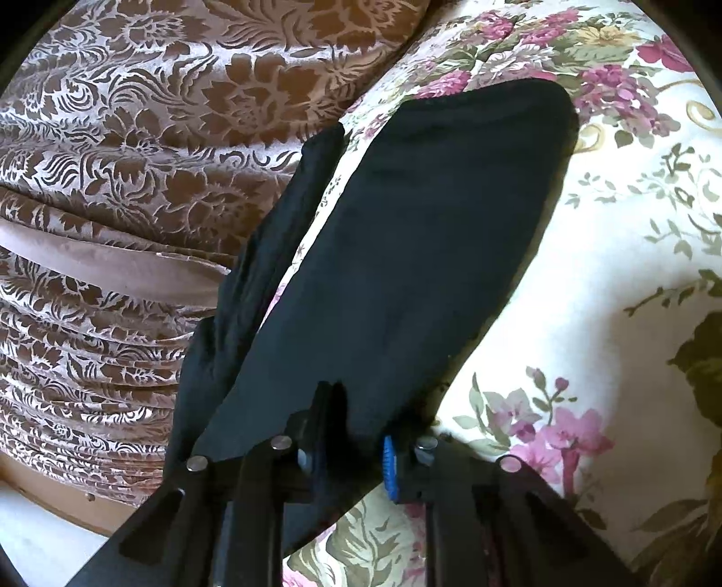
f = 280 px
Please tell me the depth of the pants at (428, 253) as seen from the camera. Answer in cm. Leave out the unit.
10.4
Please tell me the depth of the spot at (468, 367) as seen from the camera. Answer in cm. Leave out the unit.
8.3
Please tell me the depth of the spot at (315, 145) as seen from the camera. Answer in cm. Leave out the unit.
29.1
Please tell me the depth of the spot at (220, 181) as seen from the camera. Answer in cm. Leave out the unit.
36.4
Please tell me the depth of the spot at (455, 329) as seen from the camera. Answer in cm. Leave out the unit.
8.7
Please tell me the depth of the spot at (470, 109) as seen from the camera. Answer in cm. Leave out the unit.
10.3
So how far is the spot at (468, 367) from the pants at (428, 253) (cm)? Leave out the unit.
4.7
